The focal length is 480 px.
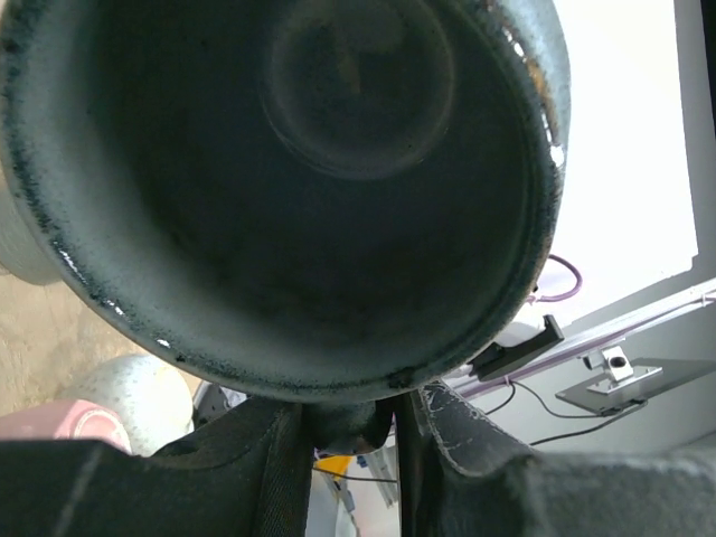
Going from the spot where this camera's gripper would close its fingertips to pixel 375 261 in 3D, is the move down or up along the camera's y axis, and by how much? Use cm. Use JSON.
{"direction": "up", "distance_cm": 2.8}

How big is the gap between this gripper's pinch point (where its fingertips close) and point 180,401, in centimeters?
32.4

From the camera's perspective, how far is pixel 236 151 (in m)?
0.113

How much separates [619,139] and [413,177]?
0.890 m

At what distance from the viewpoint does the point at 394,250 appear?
11.5cm

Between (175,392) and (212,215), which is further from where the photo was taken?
(175,392)

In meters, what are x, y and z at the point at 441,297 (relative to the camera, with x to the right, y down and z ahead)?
(0.017, 0.006, 0.098)

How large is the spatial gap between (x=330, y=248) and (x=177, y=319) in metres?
0.040

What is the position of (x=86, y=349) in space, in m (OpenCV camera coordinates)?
(-0.257, 0.077, 0.471)

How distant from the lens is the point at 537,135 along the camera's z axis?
0.196 ft

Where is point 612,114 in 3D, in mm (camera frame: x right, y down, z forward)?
(455, -275, 827)

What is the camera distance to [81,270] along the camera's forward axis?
8.4cm

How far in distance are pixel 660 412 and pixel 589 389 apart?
2678 mm

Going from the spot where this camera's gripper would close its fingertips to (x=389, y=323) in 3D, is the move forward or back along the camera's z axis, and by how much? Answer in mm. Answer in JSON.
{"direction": "back", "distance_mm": 47}

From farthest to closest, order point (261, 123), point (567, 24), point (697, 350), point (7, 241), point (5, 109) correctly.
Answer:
point (697, 350), point (567, 24), point (7, 241), point (261, 123), point (5, 109)

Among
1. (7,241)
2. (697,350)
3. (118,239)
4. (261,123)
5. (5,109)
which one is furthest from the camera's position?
(697,350)

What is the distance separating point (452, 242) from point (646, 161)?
951 mm

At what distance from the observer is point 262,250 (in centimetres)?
11.5

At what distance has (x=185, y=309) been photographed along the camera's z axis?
0.318 ft

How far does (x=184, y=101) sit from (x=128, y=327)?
4.8 cm

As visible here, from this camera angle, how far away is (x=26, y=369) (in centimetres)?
39.5

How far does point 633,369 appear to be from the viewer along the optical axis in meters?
0.887

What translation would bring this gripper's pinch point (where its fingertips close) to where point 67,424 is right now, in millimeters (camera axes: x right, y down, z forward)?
(-156, 56, 114)

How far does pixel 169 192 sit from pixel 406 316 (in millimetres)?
56

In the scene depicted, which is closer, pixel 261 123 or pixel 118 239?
pixel 118 239

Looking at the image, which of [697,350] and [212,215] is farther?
[697,350]

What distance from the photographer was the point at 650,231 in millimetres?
928
